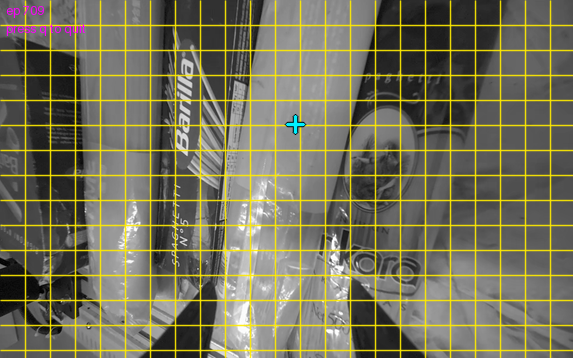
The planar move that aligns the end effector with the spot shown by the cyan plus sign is 0.6 cm to the right and 6.2 cm up.
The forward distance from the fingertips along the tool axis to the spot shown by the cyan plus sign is 5.2 cm.
